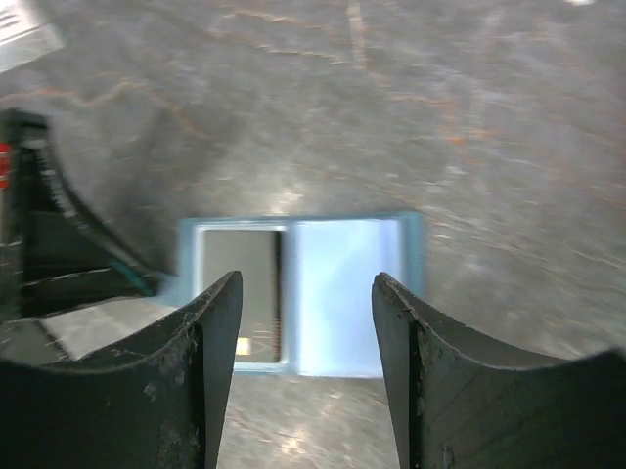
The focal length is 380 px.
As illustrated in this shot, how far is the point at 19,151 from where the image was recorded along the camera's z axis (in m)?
0.166

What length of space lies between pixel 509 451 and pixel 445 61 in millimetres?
250

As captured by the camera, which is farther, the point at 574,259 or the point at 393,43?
the point at 393,43

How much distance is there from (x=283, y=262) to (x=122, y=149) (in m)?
0.147

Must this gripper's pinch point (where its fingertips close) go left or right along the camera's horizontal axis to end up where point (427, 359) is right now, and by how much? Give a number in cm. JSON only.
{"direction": "right", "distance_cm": 2.7}

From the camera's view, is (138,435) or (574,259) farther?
(574,259)

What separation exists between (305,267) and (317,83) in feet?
0.410

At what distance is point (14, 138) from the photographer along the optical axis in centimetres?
16.6

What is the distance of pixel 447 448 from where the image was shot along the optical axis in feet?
0.240

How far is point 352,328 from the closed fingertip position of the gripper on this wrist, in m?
0.100

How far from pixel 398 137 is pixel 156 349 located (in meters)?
0.214

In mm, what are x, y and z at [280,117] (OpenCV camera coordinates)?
(-21, -81, 263)

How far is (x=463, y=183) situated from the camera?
0.244 m

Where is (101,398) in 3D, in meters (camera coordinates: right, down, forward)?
(-0.027, 0.021, 0.048)

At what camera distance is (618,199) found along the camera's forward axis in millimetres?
231

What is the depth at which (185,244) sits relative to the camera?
269 mm

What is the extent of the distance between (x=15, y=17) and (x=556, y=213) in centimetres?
28.9

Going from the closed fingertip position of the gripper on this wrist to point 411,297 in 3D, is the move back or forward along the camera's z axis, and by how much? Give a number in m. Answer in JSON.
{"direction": "back", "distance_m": 0.035}

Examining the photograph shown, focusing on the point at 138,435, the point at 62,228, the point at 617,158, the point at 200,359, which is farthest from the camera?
the point at 617,158

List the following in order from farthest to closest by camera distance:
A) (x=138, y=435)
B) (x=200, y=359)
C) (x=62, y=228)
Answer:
1. (x=62, y=228)
2. (x=200, y=359)
3. (x=138, y=435)

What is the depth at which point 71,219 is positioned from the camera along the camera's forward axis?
198 mm

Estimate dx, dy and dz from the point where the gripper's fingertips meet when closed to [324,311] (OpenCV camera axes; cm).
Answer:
(1.0, 3.0, 9.1)

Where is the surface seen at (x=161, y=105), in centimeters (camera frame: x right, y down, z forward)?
(-10.8, -9.5, 27.6)

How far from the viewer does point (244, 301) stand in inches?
10.02

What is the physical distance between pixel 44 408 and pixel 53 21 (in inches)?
13.83

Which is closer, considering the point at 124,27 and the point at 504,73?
the point at 504,73

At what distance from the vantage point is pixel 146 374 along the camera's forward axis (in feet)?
0.202
